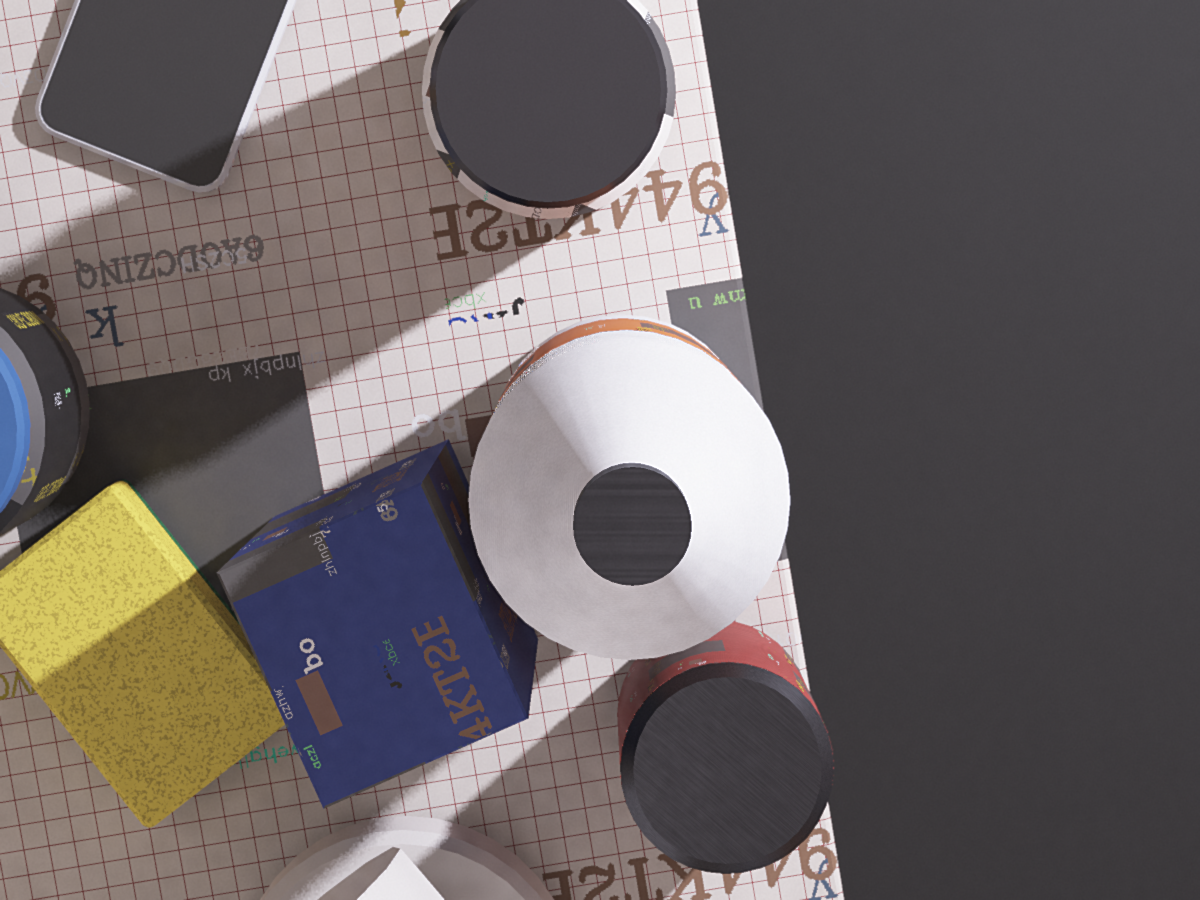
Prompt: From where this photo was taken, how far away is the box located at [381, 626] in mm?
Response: Roughly 997 mm from the viewpoint.

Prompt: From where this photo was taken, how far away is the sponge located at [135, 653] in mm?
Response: Roughly 1155 mm from the viewpoint.

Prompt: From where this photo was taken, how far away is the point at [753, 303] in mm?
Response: Roughly 2026 mm from the viewpoint.

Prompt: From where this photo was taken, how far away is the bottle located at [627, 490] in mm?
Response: Roughly 870 mm from the viewpoint.

